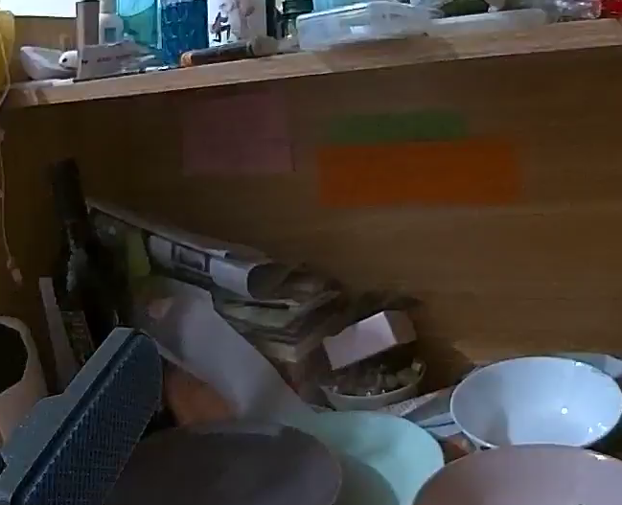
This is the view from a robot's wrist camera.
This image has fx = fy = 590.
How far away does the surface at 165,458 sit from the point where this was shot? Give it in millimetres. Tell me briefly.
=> The surface at 165,458 is at a depth of 482 mm.
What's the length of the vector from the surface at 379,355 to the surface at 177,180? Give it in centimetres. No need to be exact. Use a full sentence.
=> A straight line from the surface at 379,355 to the surface at 177,180 would be 32 cm long.
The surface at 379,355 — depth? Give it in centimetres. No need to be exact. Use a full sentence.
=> Relative to the camera, the surface at 379,355 sits at a depth of 57 cm.
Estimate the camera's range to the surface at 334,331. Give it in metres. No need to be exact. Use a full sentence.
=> From where the picture was taken, the surface at 334,331 is about 0.57 m away.
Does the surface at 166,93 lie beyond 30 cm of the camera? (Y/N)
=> Y.
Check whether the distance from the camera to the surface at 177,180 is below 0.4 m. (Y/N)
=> N.
